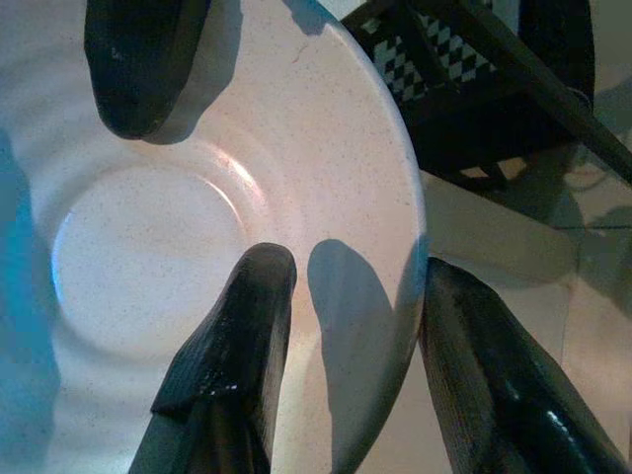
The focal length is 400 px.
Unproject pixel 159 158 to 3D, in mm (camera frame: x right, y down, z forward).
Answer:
(-55, -28, 139)

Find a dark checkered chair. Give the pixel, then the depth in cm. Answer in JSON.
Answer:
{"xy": [465, 83], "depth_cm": 47.1}

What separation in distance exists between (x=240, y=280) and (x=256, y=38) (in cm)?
8.1

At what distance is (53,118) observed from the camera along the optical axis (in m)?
0.130

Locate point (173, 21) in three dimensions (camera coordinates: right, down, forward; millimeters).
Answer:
(-41, -61, 111)

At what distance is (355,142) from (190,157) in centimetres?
6.0

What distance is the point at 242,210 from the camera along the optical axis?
14.0cm

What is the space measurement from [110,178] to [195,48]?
0.172ft

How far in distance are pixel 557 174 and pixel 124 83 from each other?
3.092 ft

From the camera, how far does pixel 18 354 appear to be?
4.81 inches

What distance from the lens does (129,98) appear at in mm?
123

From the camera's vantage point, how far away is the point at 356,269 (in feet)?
0.377

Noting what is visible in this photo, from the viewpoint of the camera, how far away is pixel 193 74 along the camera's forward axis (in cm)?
13.1

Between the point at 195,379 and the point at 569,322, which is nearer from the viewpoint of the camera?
the point at 195,379

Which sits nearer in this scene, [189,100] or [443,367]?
[443,367]

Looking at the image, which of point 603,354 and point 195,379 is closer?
point 195,379

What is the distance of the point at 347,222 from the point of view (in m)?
0.121

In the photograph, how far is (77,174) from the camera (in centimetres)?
13.4
